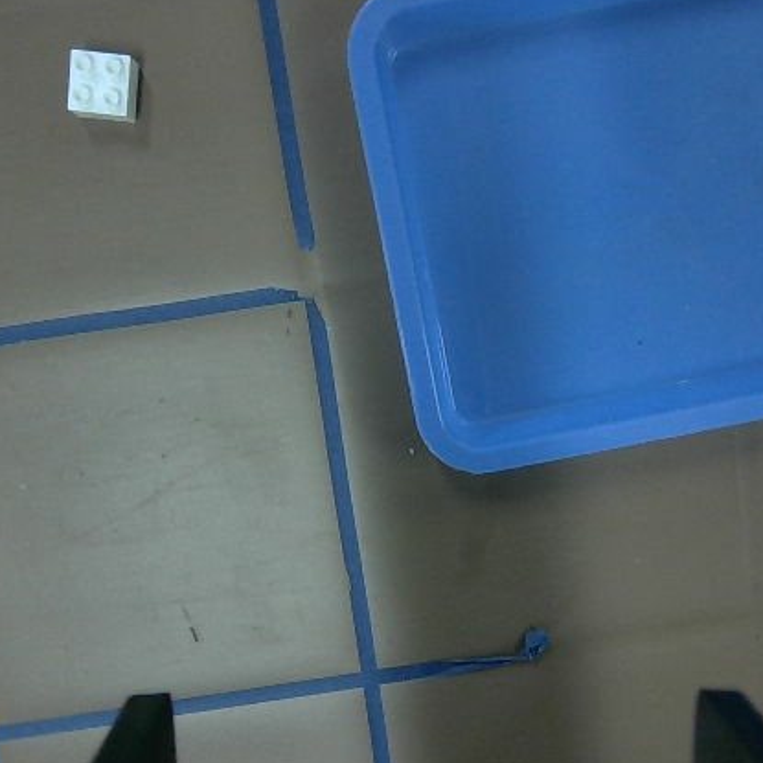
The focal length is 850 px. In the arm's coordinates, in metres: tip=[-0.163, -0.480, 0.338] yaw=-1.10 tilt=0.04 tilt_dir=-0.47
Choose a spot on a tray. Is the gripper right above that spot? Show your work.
Tray: at (664, 179)
Spot straight below the gripper: (381, 439)
Gap right in the picture ~ 0.166 m
Gap up in the picture ~ 0.147 m
Picture right, in the arm's axes = (cos(yaw), sin(yaw)) = (cos(-1.10), sin(-1.10)) = (0.454, -0.891)
Picture up, in the arm's axes = (-sin(yaw), cos(yaw)) = (0.891, 0.454)
Move = gap right * picture right + gap up * picture up = 0.166 * (0.454, -0.891) + 0.147 * (0.891, 0.454) = (0.206, -0.081) m
Goal = tip + move = (-0.163, -0.480) + (0.206, -0.081) = (0.043, -0.561) m
Length of the move = sqrt(0.206**2 + (-0.081)**2) = 0.221 m
Lined up (within 0.02 m)? 0.221 >= 0.02, so no
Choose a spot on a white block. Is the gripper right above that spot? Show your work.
White block: at (103, 79)
Spot straight below the gripper: (381, 439)
Gap right in the picture ~ -0.144 m
Gap up in the picture ~ 0.201 m
Picture right, in the arm's axes = (cos(yaw), sin(yaw)) = (cos(-1.10), sin(-1.10)) = (0.454, -0.891)
Picture up, in the arm's axes = (-sin(yaw), cos(yaw)) = (0.891, 0.454)
Move = gap right * picture right + gap up * picture up = -0.144 * (0.454, -0.891) + 0.201 * (0.891, 0.454) = (0.114, 0.220) m
Goal = tip + move = (-0.163, -0.480) + (0.114, 0.220) = (-0.049, -0.260) m
Length of the move = sqrt(0.114**2 + 0.220**2) = 0.248 m
Lined up (within 0.02 m)? 0.248 >= 0.02, so no
